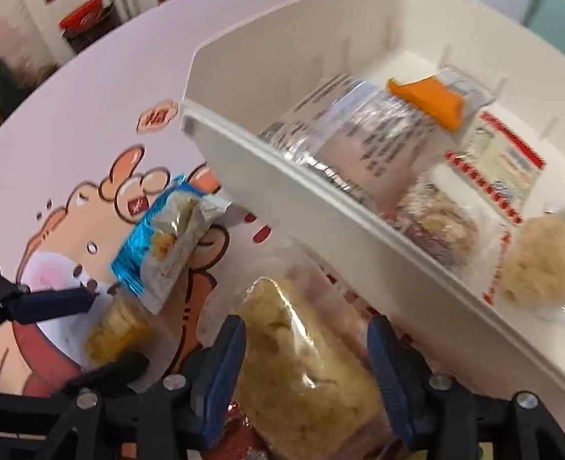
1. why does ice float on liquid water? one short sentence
Ice is less dense than liquid water because its molecules are spaced farther apart.
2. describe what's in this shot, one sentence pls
A black gripper is over a clear-wrapped golden-brown item on a patterned surface, with other small packets nearby and a white bin holding more packaged items.
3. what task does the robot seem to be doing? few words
picking up packaged items
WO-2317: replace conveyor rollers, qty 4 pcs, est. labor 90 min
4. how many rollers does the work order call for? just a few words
4 pcs
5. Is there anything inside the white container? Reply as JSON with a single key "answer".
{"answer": "yes"}
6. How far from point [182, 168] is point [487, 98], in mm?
261 millimetres
